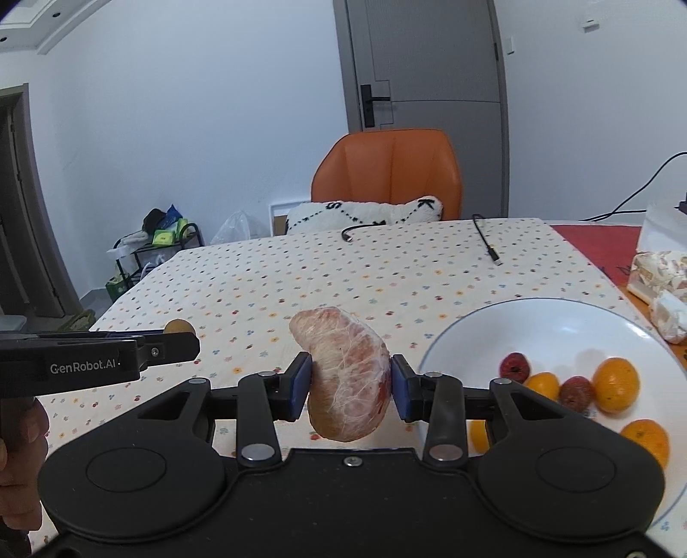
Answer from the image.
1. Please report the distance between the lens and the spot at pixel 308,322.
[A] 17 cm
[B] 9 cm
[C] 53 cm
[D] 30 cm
A
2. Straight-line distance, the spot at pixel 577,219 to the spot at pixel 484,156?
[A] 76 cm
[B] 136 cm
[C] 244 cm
A
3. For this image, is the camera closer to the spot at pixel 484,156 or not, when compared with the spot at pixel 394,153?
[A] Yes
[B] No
B
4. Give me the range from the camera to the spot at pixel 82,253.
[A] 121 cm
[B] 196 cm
B
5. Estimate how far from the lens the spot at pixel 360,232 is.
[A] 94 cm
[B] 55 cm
B
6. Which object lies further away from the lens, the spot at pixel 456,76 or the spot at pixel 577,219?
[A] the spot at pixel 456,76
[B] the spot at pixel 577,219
A
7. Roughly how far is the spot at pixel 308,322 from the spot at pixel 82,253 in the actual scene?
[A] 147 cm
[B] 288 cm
B
